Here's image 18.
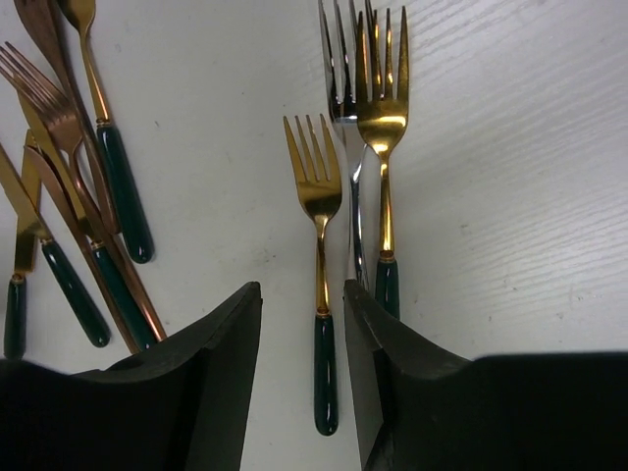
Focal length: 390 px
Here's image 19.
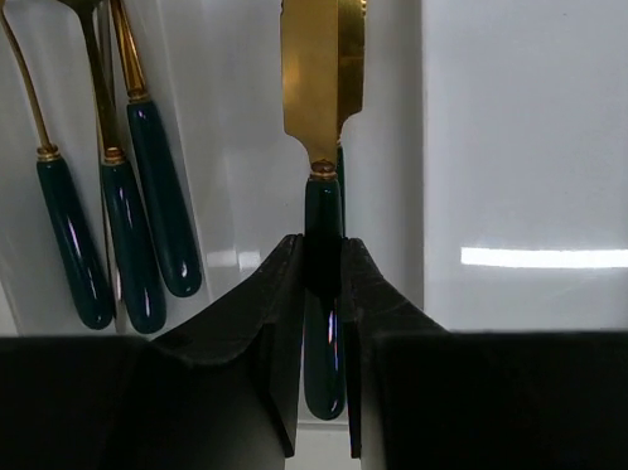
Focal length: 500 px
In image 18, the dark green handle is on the left.
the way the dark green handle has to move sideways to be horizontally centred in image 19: right.
